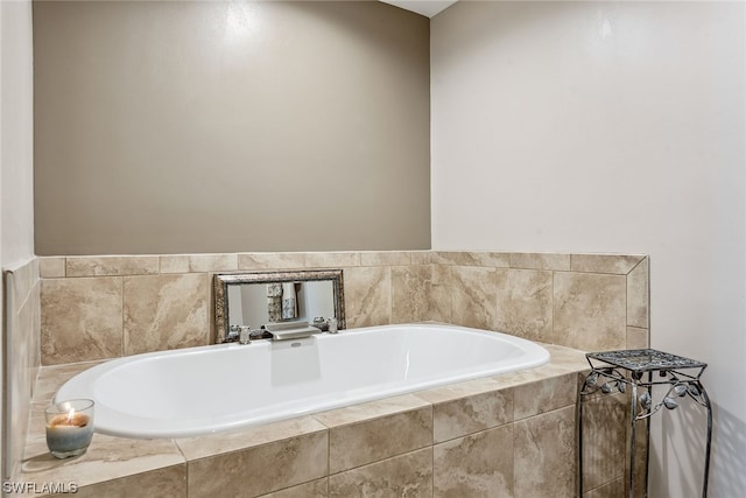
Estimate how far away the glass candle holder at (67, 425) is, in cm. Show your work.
Opposite edges: (70, 399), (70, 458)
Real size ≈ 12.7 cm
Size in pixels = 458 - 399 = 59 px
Focal length ≈ 460 px
Depth = focal length * real size / size in pixels = 460 * 12.7 / 59 = 99.0 cm
